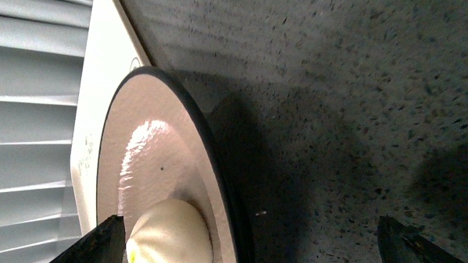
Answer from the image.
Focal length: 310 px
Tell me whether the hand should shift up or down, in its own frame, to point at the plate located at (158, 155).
Down

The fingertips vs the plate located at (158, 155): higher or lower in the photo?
Lower

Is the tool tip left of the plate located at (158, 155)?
No

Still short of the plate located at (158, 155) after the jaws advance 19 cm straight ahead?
No

